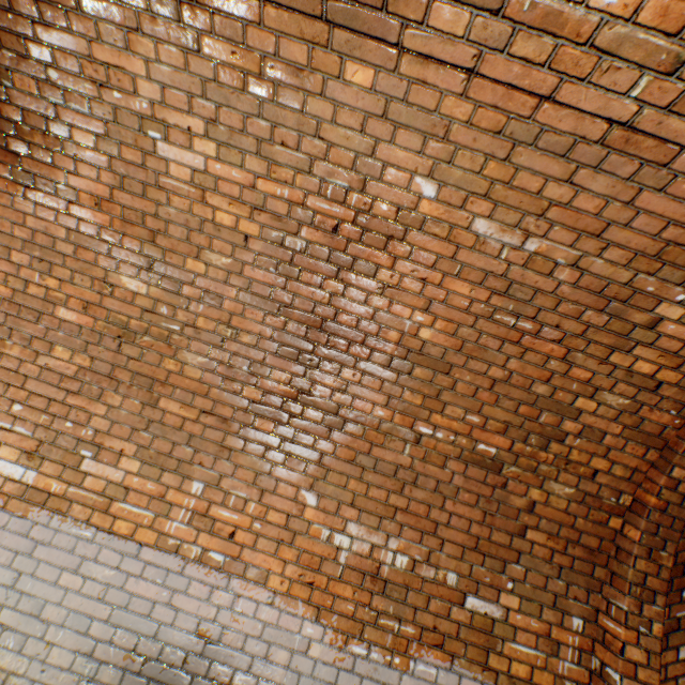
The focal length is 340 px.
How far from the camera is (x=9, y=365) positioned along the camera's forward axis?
97.4 inches

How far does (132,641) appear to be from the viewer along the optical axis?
2125 mm

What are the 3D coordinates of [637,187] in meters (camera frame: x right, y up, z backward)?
(1.37, 0.72, -1.59)

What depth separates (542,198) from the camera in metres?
1.73

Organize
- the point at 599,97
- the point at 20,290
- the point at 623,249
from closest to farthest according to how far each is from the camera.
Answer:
the point at 599,97, the point at 623,249, the point at 20,290

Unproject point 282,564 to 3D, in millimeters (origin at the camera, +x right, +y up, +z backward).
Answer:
(-410, -1506, -2322)

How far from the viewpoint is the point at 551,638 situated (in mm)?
2350

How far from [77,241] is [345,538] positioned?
2.79 meters

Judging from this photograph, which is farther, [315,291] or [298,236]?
[315,291]

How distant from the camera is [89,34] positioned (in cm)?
173

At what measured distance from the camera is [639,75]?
3.90ft

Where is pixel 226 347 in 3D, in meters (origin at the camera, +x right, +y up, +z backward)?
(-0.84, -0.03, -2.47)

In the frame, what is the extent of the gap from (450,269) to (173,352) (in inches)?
78.3

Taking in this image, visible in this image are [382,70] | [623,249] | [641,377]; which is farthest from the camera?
[641,377]

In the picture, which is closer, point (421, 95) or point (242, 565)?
point (421, 95)

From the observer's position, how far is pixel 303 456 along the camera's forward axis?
97.5 inches

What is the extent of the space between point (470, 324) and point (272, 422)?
153cm

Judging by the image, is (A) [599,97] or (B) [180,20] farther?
(B) [180,20]

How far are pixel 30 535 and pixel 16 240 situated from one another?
2.01 metres

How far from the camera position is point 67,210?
2.32 meters

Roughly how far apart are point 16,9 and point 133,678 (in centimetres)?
375

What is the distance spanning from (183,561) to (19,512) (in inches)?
44.4

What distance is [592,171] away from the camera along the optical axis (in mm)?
1592
